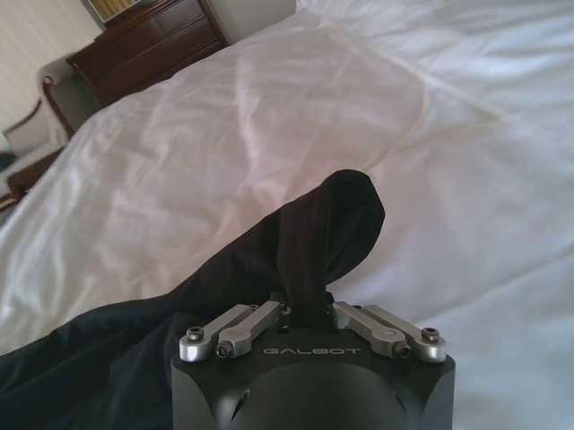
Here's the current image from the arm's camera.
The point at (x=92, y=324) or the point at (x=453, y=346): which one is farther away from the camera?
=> point at (x=92, y=324)
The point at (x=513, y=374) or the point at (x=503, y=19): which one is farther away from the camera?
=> point at (x=503, y=19)
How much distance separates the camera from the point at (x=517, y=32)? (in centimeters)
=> 38.4
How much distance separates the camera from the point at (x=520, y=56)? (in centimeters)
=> 36.6
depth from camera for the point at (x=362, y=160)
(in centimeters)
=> 42.4
